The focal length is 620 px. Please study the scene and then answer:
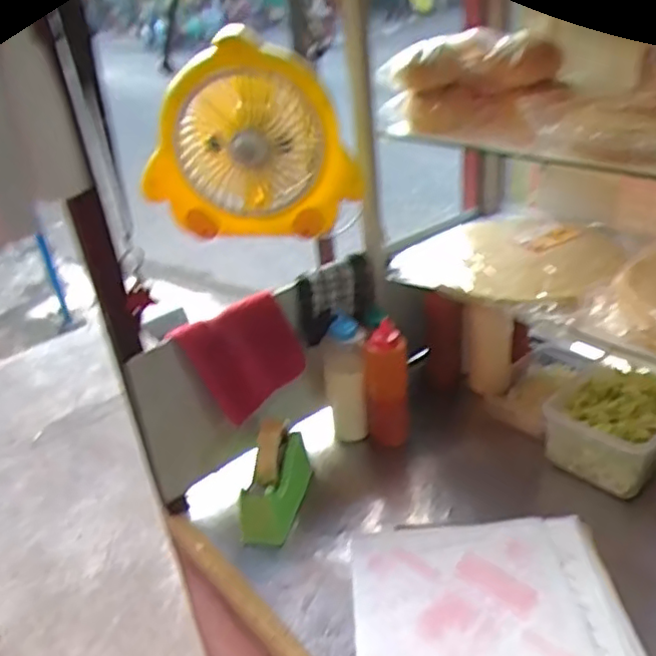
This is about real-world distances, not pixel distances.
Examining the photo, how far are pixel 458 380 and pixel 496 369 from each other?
8.1 cm

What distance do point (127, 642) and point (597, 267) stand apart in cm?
171.3

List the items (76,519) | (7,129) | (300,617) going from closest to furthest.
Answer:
(7,129)
(300,617)
(76,519)

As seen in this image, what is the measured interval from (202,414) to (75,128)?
1.317ft

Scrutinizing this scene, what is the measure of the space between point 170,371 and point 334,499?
31.0 cm

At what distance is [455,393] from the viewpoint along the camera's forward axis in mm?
1080

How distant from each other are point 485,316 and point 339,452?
318mm

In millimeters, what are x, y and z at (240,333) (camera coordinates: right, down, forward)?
(-121, 8, 858)

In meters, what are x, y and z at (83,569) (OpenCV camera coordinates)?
(-0.827, 0.817, 2.116)

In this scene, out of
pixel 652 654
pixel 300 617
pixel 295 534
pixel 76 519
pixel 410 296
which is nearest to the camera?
pixel 652 654

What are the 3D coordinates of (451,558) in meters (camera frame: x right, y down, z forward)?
(0.152, 0.283, 0.768)

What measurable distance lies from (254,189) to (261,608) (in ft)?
1.707

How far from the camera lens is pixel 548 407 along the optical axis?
0.859 metres

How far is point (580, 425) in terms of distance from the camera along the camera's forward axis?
2.718ft

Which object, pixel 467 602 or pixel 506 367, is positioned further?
pixel 506 367

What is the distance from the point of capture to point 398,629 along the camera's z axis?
68.7 centimetres

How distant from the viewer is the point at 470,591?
0.725m

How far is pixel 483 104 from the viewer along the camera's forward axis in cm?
81.2

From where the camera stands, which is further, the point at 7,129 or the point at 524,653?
the point at 524,653

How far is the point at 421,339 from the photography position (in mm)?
1088

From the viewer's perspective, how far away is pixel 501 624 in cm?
68.7

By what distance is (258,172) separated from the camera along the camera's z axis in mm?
790

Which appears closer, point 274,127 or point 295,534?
point 274,127
